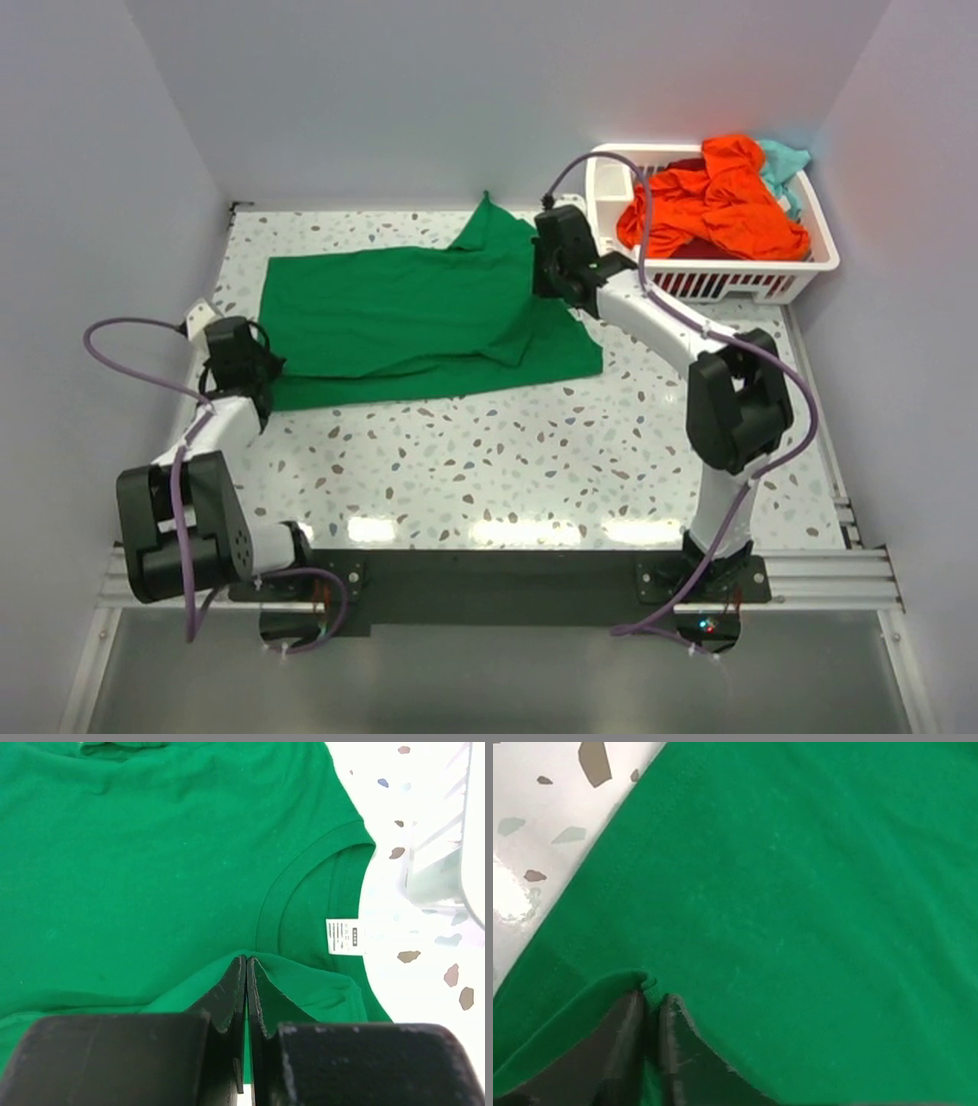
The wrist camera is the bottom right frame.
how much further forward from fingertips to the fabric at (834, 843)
12.0 centimeters
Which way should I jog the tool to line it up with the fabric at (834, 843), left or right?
right
